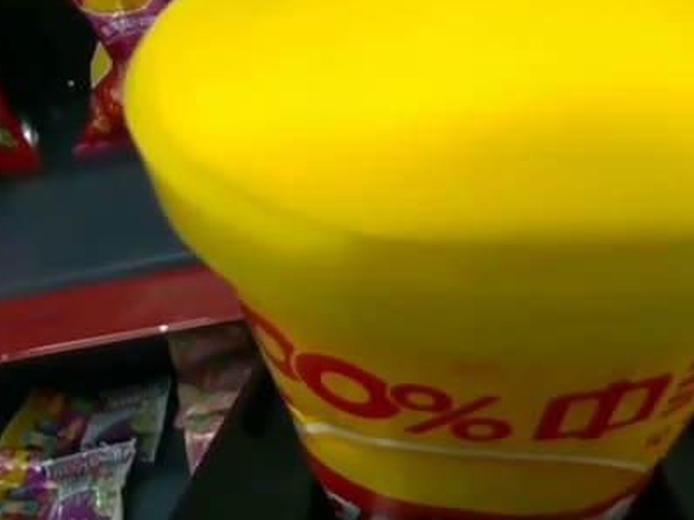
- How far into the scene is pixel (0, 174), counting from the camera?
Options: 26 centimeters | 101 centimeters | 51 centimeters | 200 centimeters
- 51 centimeters
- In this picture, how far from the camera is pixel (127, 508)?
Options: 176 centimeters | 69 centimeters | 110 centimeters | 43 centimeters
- 69 centimeters
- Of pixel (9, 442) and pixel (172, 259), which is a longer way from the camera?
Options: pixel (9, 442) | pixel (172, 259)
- pixel (9, 442)
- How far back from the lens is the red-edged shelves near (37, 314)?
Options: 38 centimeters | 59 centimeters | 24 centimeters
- 38 centimeters
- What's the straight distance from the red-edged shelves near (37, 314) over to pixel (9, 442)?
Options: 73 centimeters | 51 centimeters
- 51 centimeters
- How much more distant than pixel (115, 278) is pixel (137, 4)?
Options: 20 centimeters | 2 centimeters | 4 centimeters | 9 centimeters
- 9 centimeters
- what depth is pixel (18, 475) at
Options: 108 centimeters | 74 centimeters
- 74 centimeters
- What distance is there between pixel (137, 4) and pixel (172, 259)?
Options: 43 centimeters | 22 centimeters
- 22 centimeters
